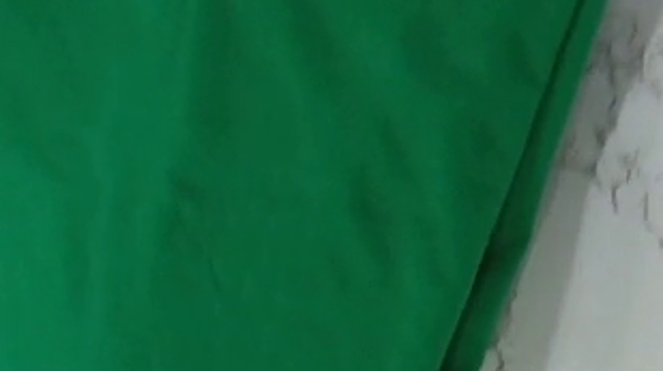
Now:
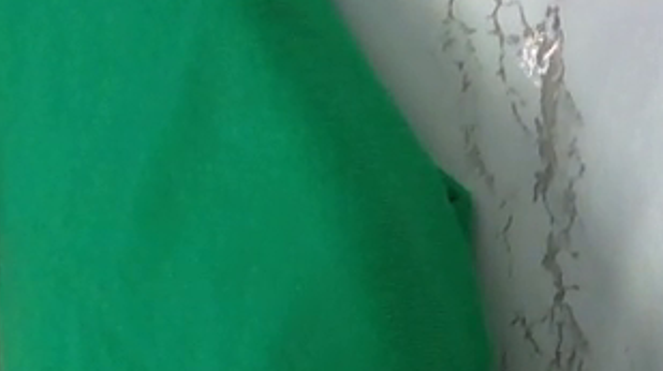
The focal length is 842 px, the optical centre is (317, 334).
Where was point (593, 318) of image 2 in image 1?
out of view
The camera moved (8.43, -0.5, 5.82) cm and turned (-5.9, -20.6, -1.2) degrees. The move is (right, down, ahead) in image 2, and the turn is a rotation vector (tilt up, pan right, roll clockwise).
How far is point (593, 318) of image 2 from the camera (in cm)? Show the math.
Same point in image 1: out of view, so can't triangulate
Estimated depth ≈ 12.6 cm
